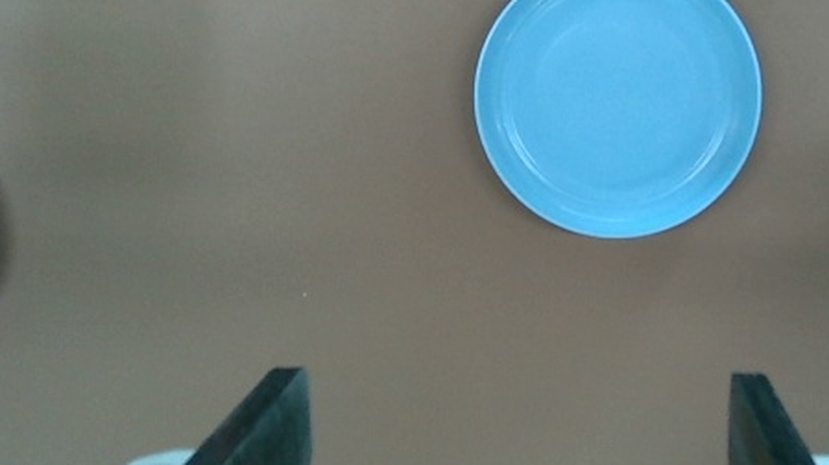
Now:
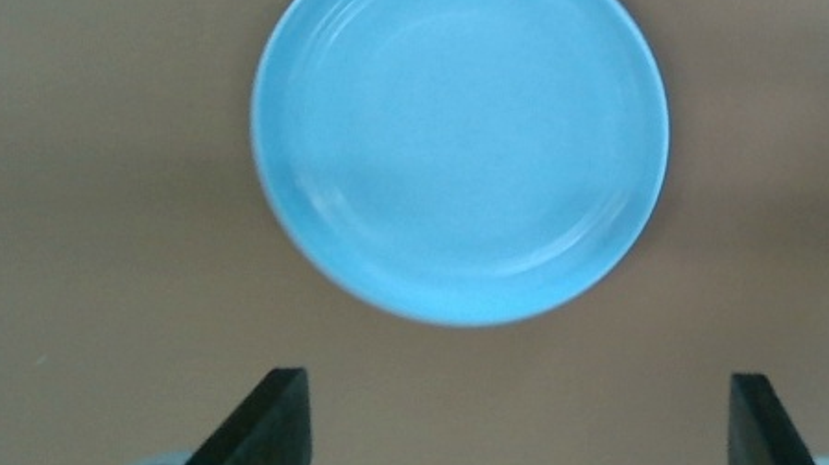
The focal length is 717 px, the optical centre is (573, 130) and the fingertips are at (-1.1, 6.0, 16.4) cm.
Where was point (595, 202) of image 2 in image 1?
[709, 143]
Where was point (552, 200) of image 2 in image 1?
[679, 145]
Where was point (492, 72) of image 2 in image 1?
[633, 55]
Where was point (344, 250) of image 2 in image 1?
[534, 187]
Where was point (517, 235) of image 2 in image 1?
[656, 172]
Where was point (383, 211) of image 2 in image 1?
[561, 159]
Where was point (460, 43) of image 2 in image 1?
[611, 35]
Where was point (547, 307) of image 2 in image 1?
[677, 223]
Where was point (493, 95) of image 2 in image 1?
[635, 70]
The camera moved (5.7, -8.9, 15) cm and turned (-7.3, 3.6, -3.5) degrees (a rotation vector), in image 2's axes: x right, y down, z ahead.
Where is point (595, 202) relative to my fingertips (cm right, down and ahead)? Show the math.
Same point in image 1: (709, 143)
Lens distortion: small
With the camera's turn undone = (709, 143) rotated by (7.3, -3.6, 3.5) degrees = (665, 59)
Disparity in y = 59 - 202 = -143 px
Pixels from centre = 59 - 130 = -71 px
Depth = (focal length * move down - pixels from centre * move ahead) / disparity = (717 * (-8.9) - (-71) * 15) / (-143) = (-6381.3 - (-1065)) / (-143) = -5316.3 / (-143) = 37.2 cm
Right of the camera = (x - centre x) * depth / focal length = (595 - 573) * 37.2 / 717 = 1.1 cm
Down from the camera = (y - centre y) * depth / focal length = (202 - 130) * 37.2 / 717 = 3.7 cm
From the fingertips = (right, down, depth) - fingertips = (1.1, 3.7, 37.2) - (-1.1, 6.0, 16.4) = (2.2, -2.3, 20.8) cm
Is that point where the fingertips would close? no
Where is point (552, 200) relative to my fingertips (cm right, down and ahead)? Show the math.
Same point in image 1: (679, 145)
Lens distortion: small
With the camera's turn undone = (679, 145) rotated by (7.3, -3.6, 3.5) degrees = (635, 59)
Disparity in y = 59 - 200 = -141 px
Pixels from centre = 59 - 130 = -71 px
Depth = (focal length * move down - pixels from centre * move ahead) / disparity = (717 * (-8.9) - (-71) * 15) / (-141) = (-6381.3 - (-1065)) / (-141) = -5316.3 / (-141) = 37.7 cm
Right of the camera = (x - centre x) * depth / focal length = (552 - 573) * 37.7 / 717 = -1.1 cm
Down from the camera = (y - centre y) * depth / focal length = (200 - 130) * 37.7 / 717 = 3.7 cm
From the fingertips = (right, down, depth) - fingertips = (-1.1, 3.7, 37.7) - (-1.1, 6.0, 16.4) = (0.0, -2.3, 21.3) cm
Is that point where the fingertips would close? no
